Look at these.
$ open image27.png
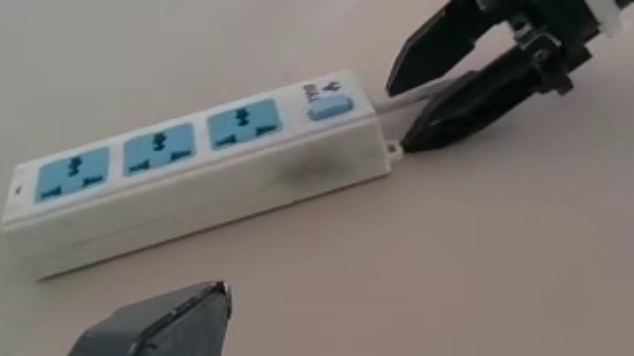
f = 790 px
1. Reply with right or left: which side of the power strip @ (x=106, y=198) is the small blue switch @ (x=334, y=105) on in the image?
Right
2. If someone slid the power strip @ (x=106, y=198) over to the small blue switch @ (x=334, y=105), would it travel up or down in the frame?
Up
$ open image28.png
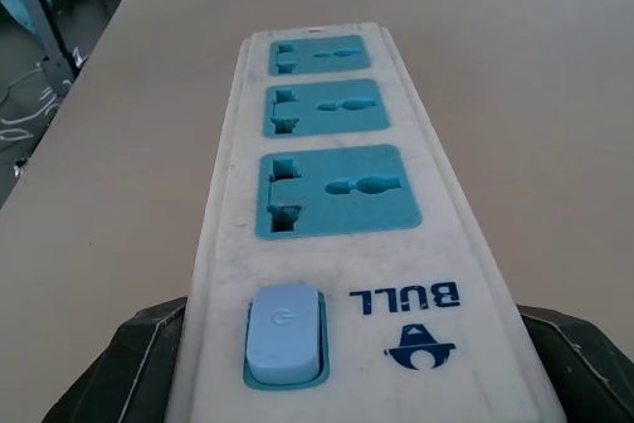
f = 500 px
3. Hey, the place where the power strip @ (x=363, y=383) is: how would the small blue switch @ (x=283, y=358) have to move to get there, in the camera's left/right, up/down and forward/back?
Right: 1 cm / down: 0 cm / forward: 0 cm
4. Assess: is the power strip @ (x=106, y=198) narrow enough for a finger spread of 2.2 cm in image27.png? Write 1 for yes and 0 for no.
0
